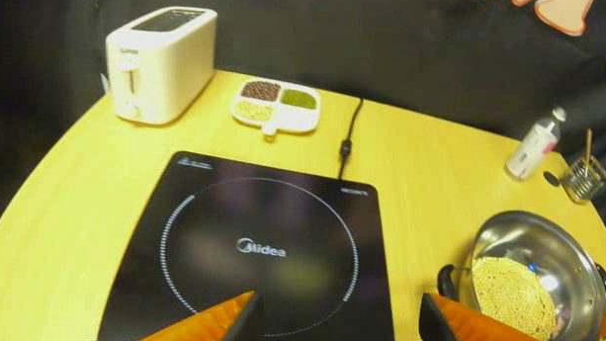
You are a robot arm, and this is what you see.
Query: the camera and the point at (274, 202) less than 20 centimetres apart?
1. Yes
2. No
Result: 2.
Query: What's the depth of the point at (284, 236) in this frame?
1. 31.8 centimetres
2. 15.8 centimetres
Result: 1.
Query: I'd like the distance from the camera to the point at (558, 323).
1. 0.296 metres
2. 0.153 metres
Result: 1.
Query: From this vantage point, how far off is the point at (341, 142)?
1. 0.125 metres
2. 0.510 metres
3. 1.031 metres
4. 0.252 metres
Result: 2.
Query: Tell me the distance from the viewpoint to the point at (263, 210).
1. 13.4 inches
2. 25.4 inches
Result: 1.
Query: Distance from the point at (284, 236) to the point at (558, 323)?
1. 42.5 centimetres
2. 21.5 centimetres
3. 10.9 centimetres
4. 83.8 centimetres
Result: 1.
